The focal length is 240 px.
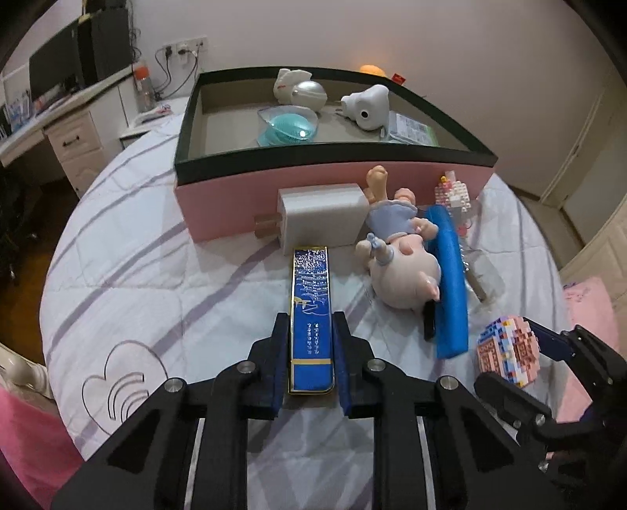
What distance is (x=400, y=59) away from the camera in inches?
35.79

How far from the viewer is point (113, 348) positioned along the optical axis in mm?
94

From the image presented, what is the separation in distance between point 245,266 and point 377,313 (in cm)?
8.0

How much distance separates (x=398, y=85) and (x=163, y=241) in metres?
0.36

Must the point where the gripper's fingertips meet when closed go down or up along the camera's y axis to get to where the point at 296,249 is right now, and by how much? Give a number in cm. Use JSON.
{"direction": "up", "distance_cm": 4.0}

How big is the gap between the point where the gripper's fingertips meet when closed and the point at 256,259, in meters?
0.05

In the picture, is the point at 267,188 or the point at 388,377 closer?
the point at 388,377

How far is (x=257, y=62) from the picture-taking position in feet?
2.94

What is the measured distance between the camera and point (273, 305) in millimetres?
126

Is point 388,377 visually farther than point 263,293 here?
No

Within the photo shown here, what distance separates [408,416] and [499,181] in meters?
0.36

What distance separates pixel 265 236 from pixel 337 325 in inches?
2.79

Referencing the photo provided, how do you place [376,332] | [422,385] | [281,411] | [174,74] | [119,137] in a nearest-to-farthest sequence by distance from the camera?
1. [422,385]
2. [281,411]
3. [376,332]
4. [119,137]
5. [174,74]

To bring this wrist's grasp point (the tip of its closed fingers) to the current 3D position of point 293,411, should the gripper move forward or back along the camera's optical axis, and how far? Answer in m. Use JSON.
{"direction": "back", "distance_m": 0.036}

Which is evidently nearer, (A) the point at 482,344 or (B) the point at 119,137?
(A) the point at 482,344

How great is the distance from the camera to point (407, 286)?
0.11 meters

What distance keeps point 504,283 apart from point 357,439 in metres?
0.17

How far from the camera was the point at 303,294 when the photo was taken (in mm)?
120

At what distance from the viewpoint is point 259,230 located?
0.14 meters

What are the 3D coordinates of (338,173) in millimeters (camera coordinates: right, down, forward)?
(18, -50, 136)

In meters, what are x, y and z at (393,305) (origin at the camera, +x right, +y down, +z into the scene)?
(0.046, 0.025, 0.123)

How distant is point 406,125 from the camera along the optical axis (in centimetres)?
21.4

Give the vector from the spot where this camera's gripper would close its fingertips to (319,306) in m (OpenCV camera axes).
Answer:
(0.006, -0.011, -0.014)

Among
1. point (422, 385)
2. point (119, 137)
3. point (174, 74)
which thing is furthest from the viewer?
point (174, 74)

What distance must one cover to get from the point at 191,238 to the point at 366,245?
104 mm

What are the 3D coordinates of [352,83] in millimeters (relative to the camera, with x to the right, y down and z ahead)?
(66, -259, 286)

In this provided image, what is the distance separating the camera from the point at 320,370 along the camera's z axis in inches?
3.93
